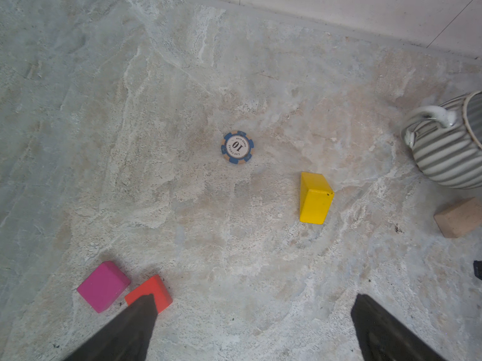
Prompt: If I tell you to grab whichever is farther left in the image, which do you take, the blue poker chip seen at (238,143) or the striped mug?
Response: the blue poker chip

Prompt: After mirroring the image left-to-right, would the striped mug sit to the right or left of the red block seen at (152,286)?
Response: left

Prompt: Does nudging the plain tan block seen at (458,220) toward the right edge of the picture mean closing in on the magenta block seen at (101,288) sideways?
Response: no

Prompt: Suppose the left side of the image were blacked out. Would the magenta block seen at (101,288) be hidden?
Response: yes

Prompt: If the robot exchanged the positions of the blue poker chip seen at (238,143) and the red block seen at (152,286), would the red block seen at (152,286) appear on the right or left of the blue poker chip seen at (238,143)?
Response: right

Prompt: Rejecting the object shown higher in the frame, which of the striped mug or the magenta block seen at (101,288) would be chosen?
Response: the magenta block

